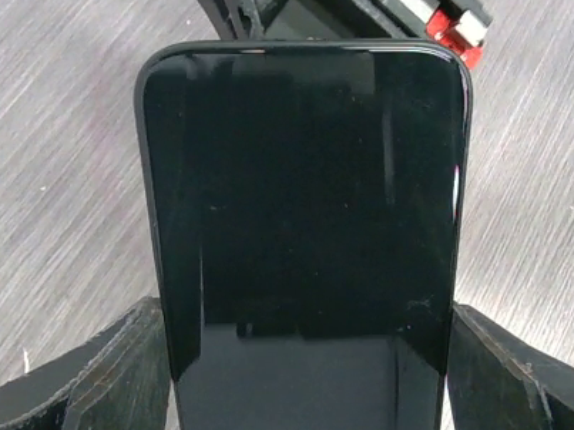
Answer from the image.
Which one is less deep in the scene, the point at column 490, row 126 or the point at column 254, row 103?
Answer:
The point at column 254, row 103.
So is the point at column 378, row 140 further from the camera than 20 cm, would you say? Answer yes or no.
Answer:
No.
Is the distance from the camera to the point at column 368, row 182 greater than the distance to the point at column 136, row 46? Answer yes or no.
Answer:
No.
Can you tell if the point at column 197, row 275 is more than 6 cm away from the camera? Answer yes or no.
Answer:
Yes.
What's the range from the camera to the point at column 164, row 302 in cm? A rough figure will do.
Answer:
About 13 cm.
